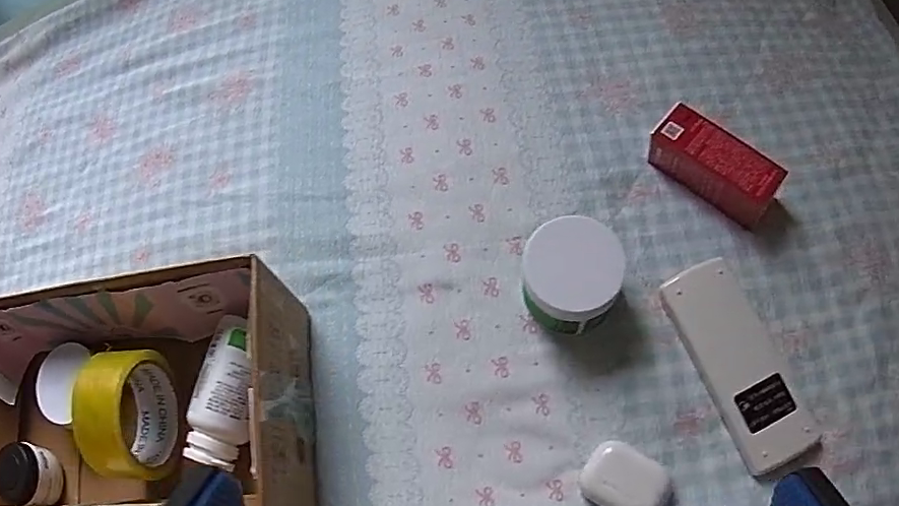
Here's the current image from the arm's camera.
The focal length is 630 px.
Question: Which side edge of the image is the yellow tape roll close to, right or left?
Answer: left

Question: Reading the image from right to left, which do you come to first, the white remote or the white lid?
Answer: the white remote

Question: From the camera's view, which side of the white pill bottle at (x=219, y=391) should you push, left or right, to slide it away from the white remote?
Answer: right

Question: From the camera's view, which side of the white pill bottle at (x=219, y=391) should I push, right or left, to slide it away from the white lid?
Answer: right

Question: Going by the picture, should the cardboard box at (x=285, y=376) be shifted left or right to make it less off-centre?
Answer: right

Question: Someone directly in front of the camera, looking back at it, wants to face the white earbud case at (x=626, y=483). Should they turn left or right?
Answer: left

